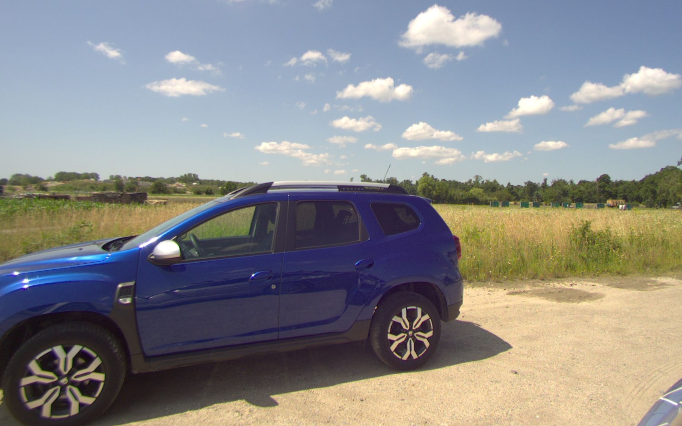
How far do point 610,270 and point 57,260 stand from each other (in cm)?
1036

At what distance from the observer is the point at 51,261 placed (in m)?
2.87

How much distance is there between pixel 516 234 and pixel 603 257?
1.96 meters

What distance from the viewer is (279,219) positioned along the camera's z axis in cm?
337

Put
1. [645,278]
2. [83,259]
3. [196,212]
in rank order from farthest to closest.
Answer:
[645,278]
[196,212]
[83,259]

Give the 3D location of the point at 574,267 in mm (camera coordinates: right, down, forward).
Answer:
(5288, 1189, 9068)

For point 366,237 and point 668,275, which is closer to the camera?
point 366,237

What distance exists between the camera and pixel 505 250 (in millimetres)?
8947

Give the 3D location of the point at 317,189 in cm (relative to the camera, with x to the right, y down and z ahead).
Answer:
(-22, -21, 374)

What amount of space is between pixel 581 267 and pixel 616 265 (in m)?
0.92

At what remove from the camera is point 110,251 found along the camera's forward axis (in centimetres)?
319

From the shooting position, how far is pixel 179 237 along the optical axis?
3138 millimetres

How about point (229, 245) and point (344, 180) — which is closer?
point (344, 180)

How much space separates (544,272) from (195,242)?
7.06 m

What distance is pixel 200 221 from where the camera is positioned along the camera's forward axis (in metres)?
3.19

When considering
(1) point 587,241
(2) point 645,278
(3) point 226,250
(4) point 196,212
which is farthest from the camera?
(1) point 587,241

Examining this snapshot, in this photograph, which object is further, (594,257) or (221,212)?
(594,257)

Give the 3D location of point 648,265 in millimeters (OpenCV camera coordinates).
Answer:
(7259, 1185, 9426)

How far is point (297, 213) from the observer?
11.5ft

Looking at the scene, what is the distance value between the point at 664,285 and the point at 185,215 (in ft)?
29.3

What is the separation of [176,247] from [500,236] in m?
7.49

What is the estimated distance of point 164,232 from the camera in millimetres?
3104

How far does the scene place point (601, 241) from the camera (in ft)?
33.4
